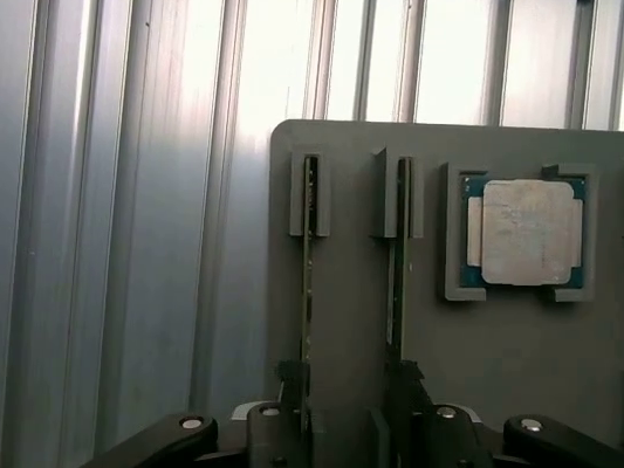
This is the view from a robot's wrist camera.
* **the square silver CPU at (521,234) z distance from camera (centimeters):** 19
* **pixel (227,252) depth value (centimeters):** 20
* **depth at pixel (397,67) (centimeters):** 21
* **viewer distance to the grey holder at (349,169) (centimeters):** 20
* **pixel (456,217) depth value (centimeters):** 19
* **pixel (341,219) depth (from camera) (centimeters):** 20
